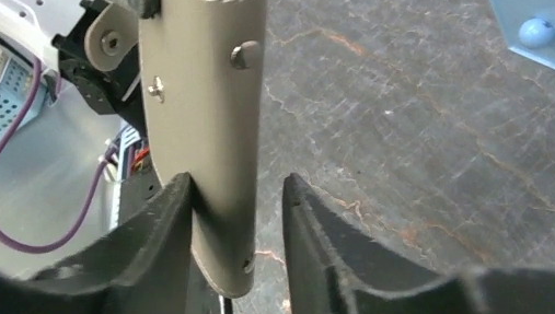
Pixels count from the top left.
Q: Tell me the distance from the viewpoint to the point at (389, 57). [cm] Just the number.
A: 40.5
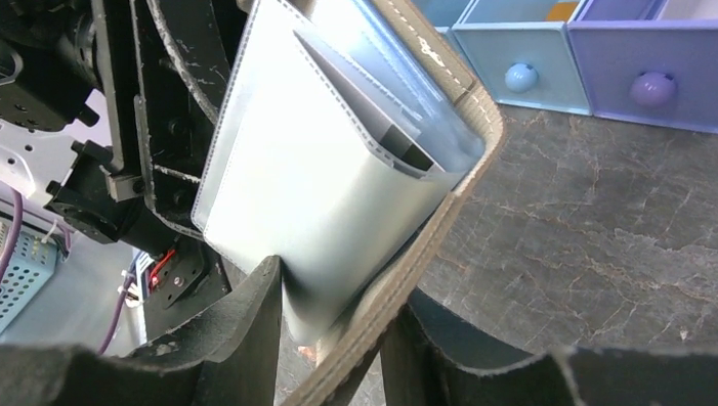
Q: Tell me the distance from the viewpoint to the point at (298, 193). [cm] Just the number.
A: 12.0
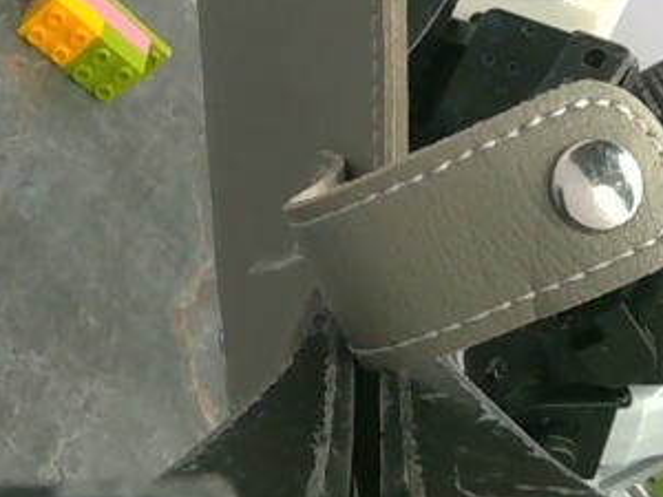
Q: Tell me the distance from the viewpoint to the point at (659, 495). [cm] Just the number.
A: 96.5
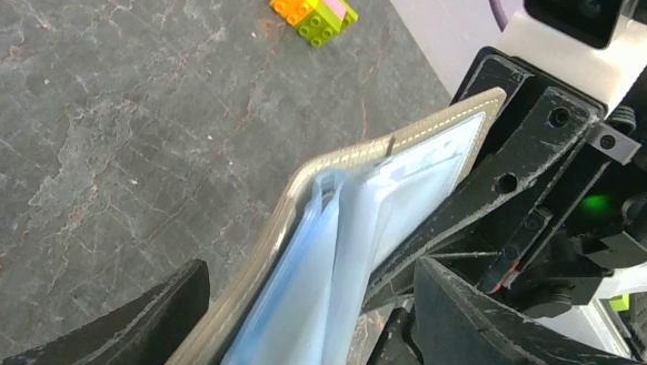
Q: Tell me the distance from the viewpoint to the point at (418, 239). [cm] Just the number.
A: 19.4
